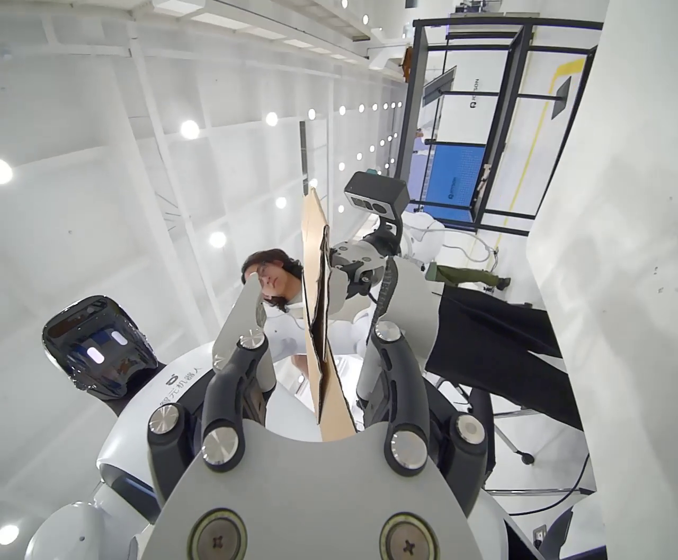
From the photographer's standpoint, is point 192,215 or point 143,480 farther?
point 192,215

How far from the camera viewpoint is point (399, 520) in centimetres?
4.7

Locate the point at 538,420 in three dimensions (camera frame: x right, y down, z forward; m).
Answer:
(1.079, 0.727, 1.170)

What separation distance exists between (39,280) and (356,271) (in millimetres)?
3746

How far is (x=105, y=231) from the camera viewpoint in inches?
113.52

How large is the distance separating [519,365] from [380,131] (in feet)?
21.75

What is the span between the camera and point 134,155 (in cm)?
275.6

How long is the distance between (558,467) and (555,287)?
1171mm

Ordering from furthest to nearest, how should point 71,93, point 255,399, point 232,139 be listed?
point 232,139 → point 71,93 → point 255,399

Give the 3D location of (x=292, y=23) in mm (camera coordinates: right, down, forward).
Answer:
(-457, -3774, 3593)

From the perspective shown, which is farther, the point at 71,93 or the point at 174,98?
the point at 174,98

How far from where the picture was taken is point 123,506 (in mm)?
333

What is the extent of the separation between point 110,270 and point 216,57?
3.05 metres

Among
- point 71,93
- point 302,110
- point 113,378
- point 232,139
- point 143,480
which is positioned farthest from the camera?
point 302,110

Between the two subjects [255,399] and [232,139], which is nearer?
[255,399]

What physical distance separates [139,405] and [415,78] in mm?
1285

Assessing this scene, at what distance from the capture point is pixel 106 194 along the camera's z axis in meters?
2.80

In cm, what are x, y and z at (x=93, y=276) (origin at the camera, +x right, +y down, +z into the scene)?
(-266.1, 2.2, 289.4)

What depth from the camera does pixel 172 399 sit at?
0.38 m

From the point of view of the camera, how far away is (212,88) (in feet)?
10.71

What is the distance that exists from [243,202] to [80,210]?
1971 mm

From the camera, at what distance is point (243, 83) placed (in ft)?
11.67

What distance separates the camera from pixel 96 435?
3.27 m
